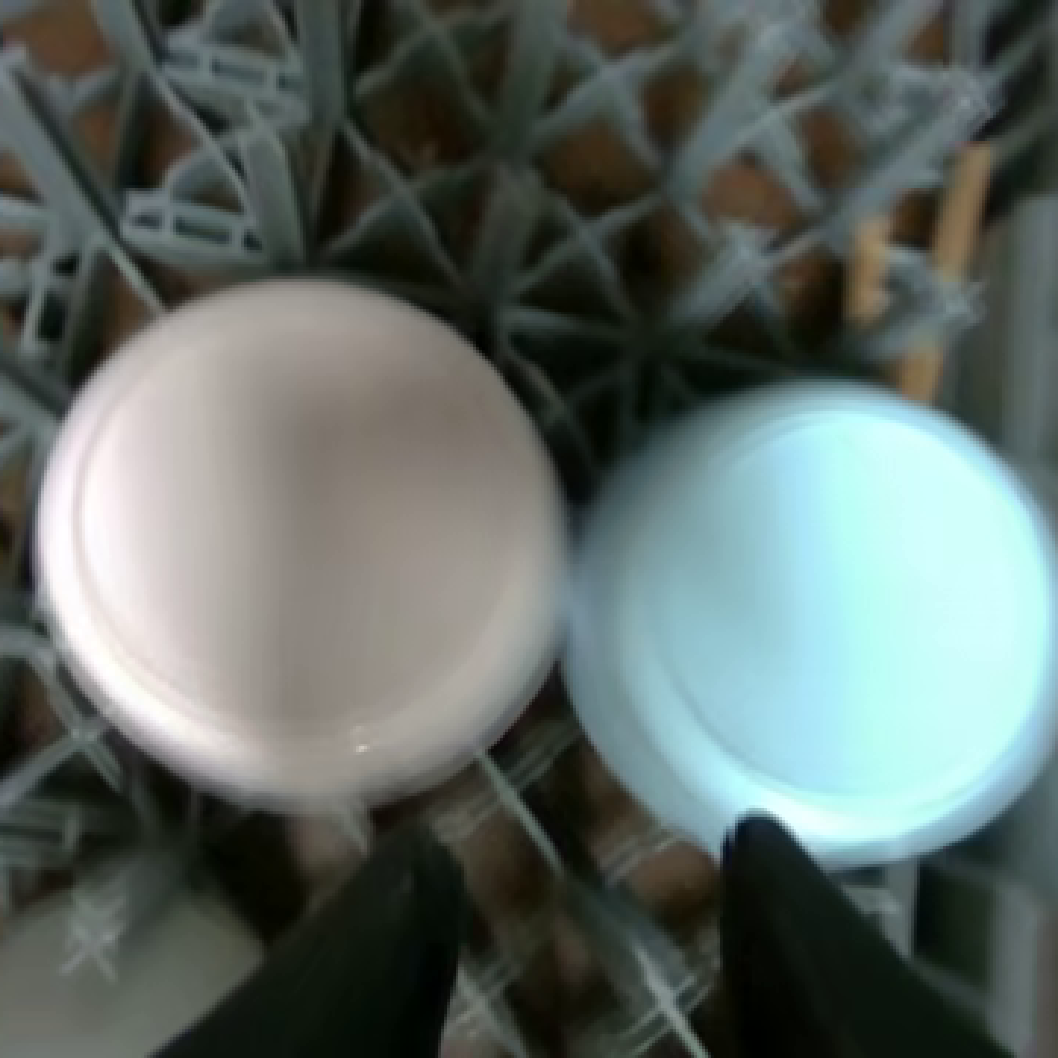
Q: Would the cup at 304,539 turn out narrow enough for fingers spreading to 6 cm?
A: Nope
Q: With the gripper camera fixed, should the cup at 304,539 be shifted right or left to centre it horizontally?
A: Right
